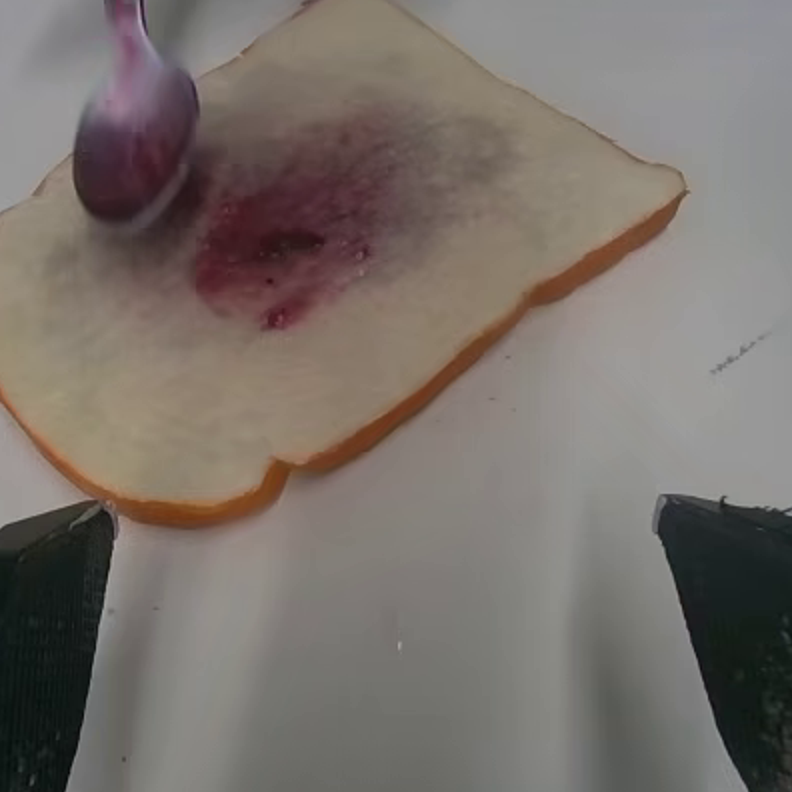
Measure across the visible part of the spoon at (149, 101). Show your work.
Real size ≈ 2.3 cm
Edge pixels: (94, 92), (198, 109)
Size in pixels = sqrt((198 - 94)^2 + (109 - 92)^2) = 105 px
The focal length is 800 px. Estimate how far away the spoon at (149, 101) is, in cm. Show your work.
Depth = focal length * real size / size in pixels = 800 * 2.3 / 105 = 17.5 cm
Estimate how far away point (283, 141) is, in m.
0.18
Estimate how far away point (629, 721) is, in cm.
12.1
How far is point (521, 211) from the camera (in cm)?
15.9
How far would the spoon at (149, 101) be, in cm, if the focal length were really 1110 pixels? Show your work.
Depth = focal length * real size / size in pixels = 1110 * 2.3 / 105 = 24.3 cm
